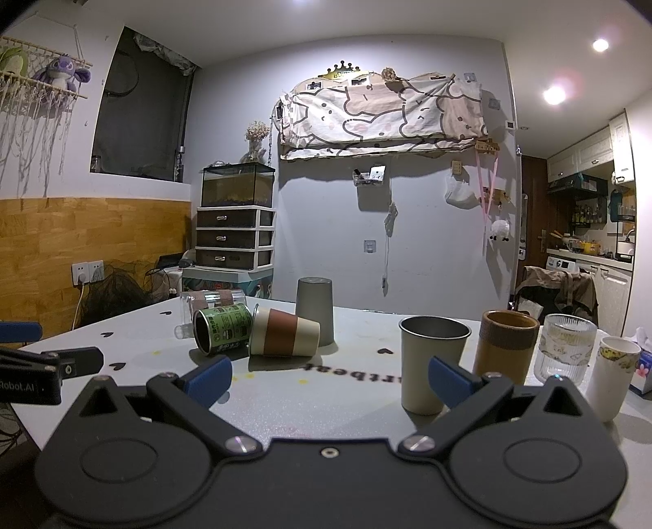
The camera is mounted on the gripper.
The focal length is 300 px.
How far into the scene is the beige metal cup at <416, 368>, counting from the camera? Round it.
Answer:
about 12 inches
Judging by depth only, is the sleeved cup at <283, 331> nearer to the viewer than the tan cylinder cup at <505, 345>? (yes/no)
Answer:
no
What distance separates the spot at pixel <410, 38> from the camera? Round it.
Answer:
about 44 inches
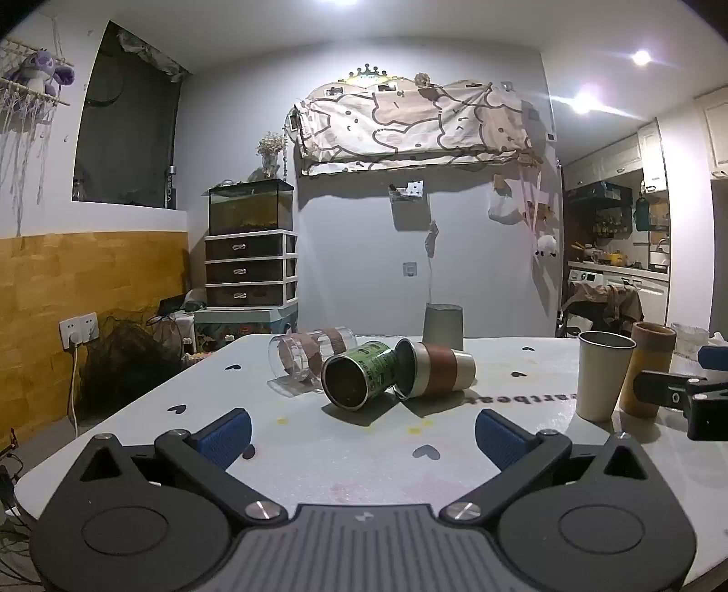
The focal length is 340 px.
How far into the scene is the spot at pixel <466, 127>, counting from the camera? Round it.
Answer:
about 46 inches
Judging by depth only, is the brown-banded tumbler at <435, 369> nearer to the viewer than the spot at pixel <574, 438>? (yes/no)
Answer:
no
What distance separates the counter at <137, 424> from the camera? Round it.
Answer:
about 15 inches
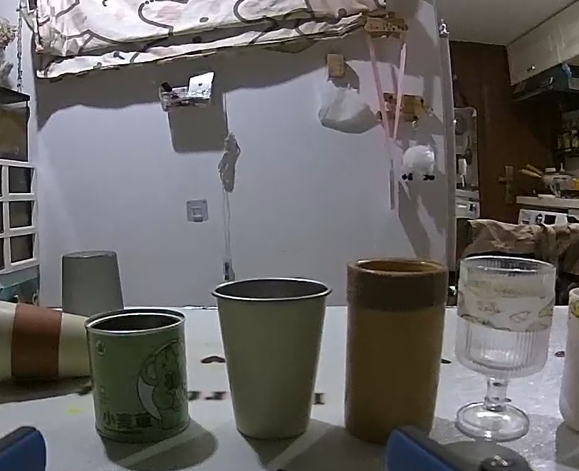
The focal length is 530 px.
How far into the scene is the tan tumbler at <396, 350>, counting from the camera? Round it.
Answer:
about 13 inches
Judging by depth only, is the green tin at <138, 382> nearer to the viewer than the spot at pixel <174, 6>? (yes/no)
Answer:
yes
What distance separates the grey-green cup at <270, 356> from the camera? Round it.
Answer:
about 13 inches
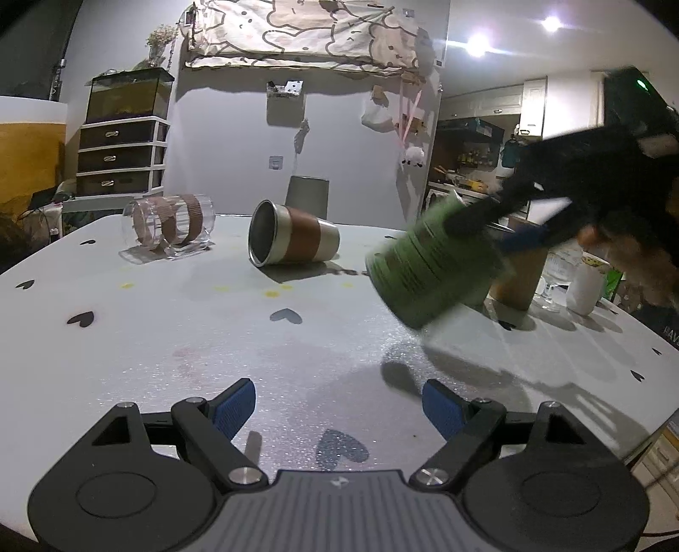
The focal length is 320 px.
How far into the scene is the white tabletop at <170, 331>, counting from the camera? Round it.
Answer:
about 9 inches
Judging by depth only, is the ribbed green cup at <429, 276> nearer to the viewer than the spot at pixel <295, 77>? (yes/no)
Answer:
yes
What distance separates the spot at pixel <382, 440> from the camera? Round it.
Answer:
about 7 inches
